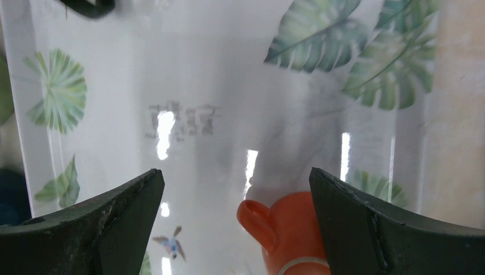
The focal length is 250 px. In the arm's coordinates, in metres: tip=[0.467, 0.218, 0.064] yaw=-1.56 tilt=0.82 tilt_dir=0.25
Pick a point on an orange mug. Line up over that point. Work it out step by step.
Orange mug: at (282, 226)
Spot straight below the gripper: (247, 163)
Error right in the picture ~ 0.028 m
Error up in the picture ~ -0.029 m
Picture right, in the arm's axes = (cos(yaw), sin(yaw)) = (cos(-1.56), sin(-1.56)) = (0.011, -1.000)
Picture up, in the arm's axes = (-sin(yaw), cos(yaw)) = (1.000, 0.011)
Move = error right * picture right + error up * picture up = 0.028 * (0.011, -1.000) + (-0.029) * (1.000, 0.011) = (-0.029, -0.028) m
New position = tip + move = (0.467, 0.218) + (-0.029, -0.028) = (0.438, 0.190) m
Length of the move = sqrt((-0.029)**2 + (-0.028)**2) = 0.040 m
Lined up before the move (within 0.02 m)? 0.040 >= 0.02, so no
